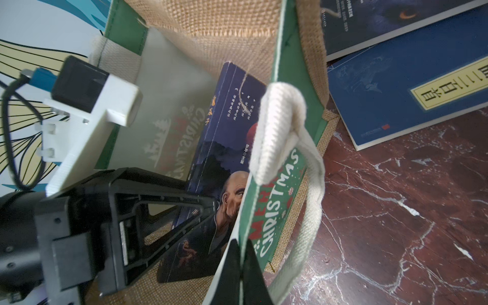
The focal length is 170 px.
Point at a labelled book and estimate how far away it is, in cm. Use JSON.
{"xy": [411, 93], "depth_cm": 21.1}
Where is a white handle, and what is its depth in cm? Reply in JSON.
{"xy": [279, 126], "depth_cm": 6.7}
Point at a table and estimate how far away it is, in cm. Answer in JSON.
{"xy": [396, 211], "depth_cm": 21.4}
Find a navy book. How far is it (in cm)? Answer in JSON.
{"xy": [227, 148], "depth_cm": 16.9}
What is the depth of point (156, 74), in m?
0.18
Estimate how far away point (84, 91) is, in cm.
11.7
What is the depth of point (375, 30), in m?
0.23
